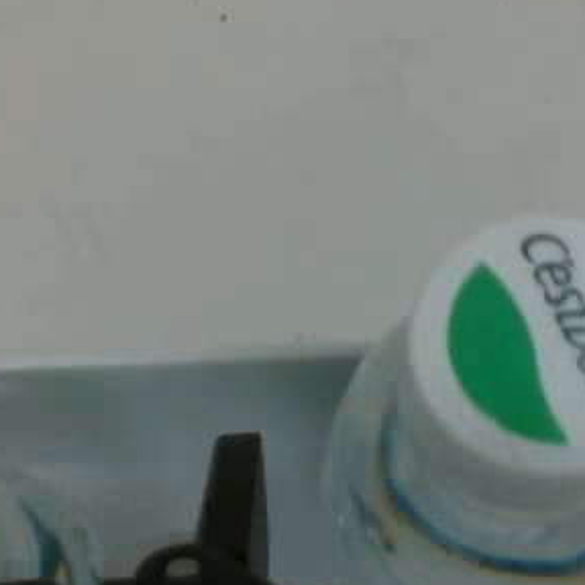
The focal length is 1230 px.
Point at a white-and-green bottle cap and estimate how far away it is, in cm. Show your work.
Pixel: (547, 351)
Edges: (545, 217), (545, 506)
Span in the image = 506 - 217 = 289 px
Real span ≈ 3.4 cm
Distance from the camera = focal length × real span / span in the image = 1230 × 3.4 / 289 = 14.5 cm
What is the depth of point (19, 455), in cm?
30.9
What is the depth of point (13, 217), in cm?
36.9
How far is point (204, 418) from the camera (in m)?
0.296
